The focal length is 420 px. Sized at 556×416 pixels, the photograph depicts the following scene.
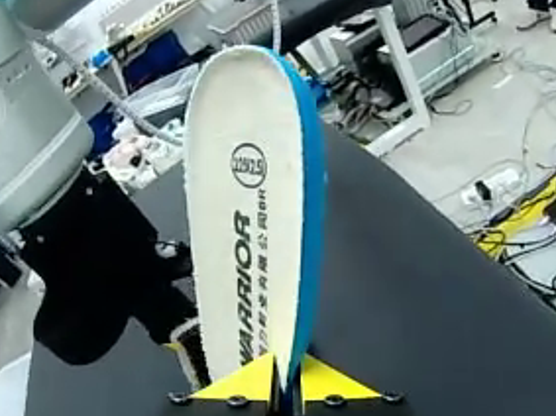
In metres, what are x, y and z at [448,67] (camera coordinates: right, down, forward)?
(0.805, -0.667, 1.771)

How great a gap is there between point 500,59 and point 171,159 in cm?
170.6

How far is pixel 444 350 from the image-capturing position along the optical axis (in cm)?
32.0

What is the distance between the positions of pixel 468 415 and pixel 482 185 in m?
1.203

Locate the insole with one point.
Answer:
(252, 197)

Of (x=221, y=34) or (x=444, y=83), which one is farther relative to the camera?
(x=444, y=83)

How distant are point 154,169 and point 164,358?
1045 millimetres

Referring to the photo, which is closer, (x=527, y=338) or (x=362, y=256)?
(x=527, y=338)

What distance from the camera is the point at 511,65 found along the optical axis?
1778 mm

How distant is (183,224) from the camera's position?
0.682 metres

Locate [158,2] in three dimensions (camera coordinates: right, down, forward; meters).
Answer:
(-1.320, -2.241, 4.022)

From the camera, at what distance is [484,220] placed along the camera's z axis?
125.6 cm

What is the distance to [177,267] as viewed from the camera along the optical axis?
0.278 metres

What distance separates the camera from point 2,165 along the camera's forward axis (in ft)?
0.617

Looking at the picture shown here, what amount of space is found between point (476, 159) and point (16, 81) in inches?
63.37

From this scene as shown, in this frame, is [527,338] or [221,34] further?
[221,34]

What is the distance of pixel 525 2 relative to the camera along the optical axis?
214.9 centimetres

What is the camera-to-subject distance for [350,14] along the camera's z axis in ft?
4.395
